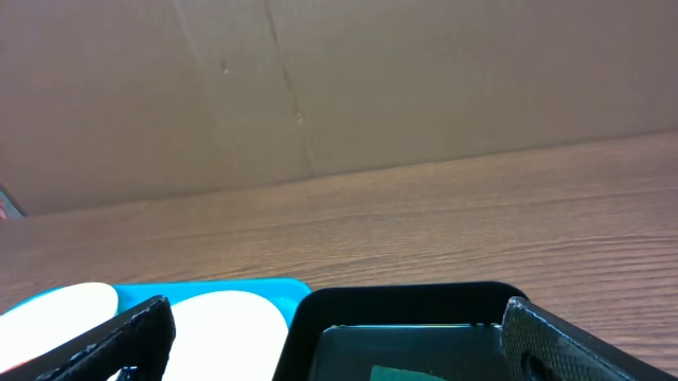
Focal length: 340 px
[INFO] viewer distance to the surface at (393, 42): 524 millimetres
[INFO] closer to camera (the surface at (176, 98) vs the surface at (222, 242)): the surface at (222, 242)
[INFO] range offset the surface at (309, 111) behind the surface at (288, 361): 330 millimetres
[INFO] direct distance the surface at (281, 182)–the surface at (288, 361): 439 millimetres
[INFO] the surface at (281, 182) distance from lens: 672 millimetres
